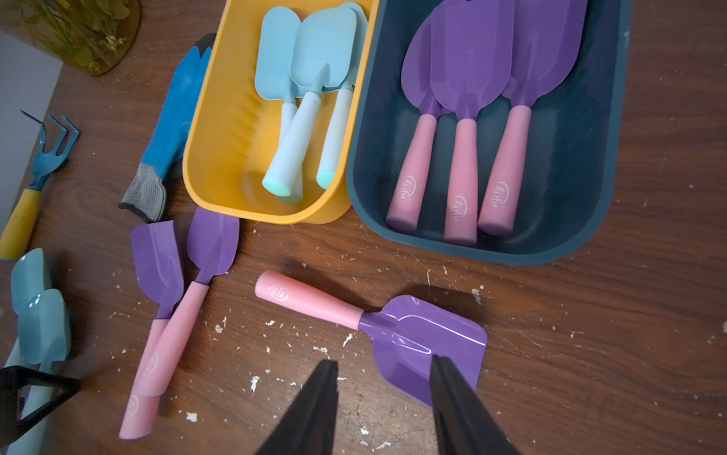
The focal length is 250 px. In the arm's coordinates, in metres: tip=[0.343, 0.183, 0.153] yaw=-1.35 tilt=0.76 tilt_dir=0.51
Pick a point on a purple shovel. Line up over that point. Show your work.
Purple shovel: at (429, 339)
Going straight down, the gripper lands at: (414, 335)
Error right in the picture ≈ 0.012 m
Error up in the picture ≈ -0.002 m
Picture right, in the arm's axes = (cos(yaw), sin(yaw)) = (cos(-1.35), sin(-1.35)) = (0.219, -0.976)
Picture up, in the arm's axes = (-sin(yaw), cos(yaw)) = (0.976, 0.219)
Move = error right × picture right + error up × picture up = 0.012 × (0.219, -0.976) + (-0.002) × (0.976, 0.219) = (0.001, -0.012) m
Target = tip + move = (0.343, 0.183) + (0.001, -0.012) = (0.344, 0.171) m
Distance to move = √(0.001² + (-0.012)²) = 0.012 m
Lined up before the move (within 0.02 m)? 0.012 < 0.02, so yes
